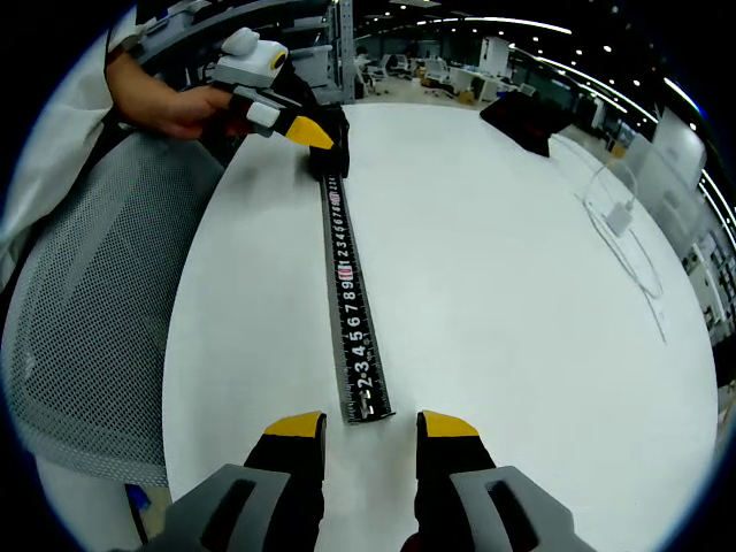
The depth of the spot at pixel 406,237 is 20.6cm.
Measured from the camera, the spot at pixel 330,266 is 18.7cm away.
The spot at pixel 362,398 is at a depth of 12.6cm.
